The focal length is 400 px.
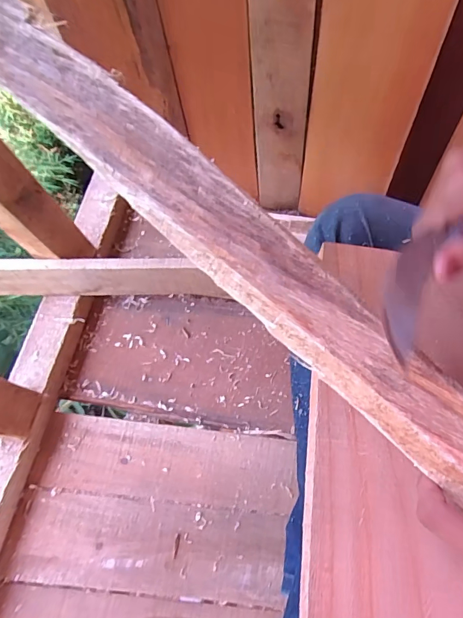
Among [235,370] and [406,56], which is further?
[235,370]

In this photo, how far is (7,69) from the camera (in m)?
0.294

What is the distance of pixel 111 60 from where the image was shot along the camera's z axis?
0.461 metres

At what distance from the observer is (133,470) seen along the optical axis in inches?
19.93

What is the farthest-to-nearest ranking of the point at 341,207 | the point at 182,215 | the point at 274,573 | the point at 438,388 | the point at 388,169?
the point at 388,169, the point at 274,573, the point at 341,207, the point at 182,215, the point at 438,388

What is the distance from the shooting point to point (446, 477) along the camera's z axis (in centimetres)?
22.0

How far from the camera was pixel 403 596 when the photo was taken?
23.0 centimetres

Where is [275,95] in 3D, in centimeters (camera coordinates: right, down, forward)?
(5.4, -23.2, 44.6)

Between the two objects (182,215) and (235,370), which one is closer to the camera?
(182,215)

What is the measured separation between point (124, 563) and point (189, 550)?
0.231 feet

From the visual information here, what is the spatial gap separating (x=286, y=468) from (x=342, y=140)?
41.9 centimetres

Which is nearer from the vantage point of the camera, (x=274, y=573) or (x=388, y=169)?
(x=274, y=573)

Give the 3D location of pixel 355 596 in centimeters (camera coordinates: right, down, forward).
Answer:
(7.7, 17.5, 23.0)

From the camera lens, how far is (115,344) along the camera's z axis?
1.886ft

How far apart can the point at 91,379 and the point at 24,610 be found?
0.821 feet

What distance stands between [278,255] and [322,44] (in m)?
0.285

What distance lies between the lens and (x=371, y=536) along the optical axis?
0.802ft

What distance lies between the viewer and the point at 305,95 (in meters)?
0.440

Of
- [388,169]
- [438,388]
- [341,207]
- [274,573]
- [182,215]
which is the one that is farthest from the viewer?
[388,169]

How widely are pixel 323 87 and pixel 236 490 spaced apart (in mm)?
475

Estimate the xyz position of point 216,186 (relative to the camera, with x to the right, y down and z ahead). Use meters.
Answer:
(-0.005, -0.074, 0.253)

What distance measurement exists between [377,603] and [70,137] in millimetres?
347

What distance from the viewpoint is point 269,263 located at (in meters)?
0.242
